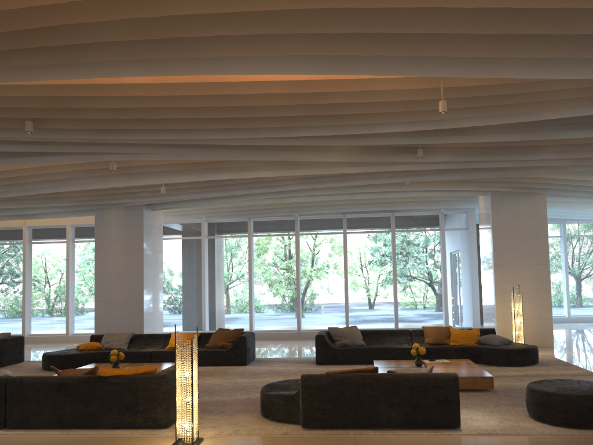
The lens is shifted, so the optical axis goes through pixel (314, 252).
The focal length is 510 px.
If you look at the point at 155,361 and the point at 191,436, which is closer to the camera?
the point at 191,436

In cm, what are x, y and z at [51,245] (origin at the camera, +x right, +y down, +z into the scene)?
(-799, -21, 1560)

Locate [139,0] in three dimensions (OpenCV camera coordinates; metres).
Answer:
(-1.41, -2.04, 4.17)

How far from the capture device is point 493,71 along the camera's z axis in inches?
195

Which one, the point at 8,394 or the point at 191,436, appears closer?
the point at 191,436

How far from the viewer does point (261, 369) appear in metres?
9.44

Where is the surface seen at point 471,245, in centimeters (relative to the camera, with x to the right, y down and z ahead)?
(437, -17, 1431)

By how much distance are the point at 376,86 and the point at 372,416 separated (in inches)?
148

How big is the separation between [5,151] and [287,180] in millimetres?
4890

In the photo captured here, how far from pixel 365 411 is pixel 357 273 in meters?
9.45

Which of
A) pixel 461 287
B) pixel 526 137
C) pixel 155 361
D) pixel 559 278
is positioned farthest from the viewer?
pixel 559 278

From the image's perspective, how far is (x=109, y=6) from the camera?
4196 millimetres

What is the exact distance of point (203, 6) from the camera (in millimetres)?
4122

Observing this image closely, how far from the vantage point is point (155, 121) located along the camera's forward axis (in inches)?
258

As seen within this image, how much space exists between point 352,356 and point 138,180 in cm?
523

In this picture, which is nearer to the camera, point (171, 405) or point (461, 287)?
point (171, 405)

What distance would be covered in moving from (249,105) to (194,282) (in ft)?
31.7

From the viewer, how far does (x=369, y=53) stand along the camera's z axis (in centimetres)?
458

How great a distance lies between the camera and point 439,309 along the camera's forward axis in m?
14.5

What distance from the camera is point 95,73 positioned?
15.5ft

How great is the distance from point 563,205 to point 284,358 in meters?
9.21

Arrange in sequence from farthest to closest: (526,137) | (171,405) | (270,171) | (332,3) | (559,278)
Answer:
1. (559,278)
2. (270,171)
3. (526,137)
4. (171,405)
5. (332,3)

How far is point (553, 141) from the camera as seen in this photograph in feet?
26.6
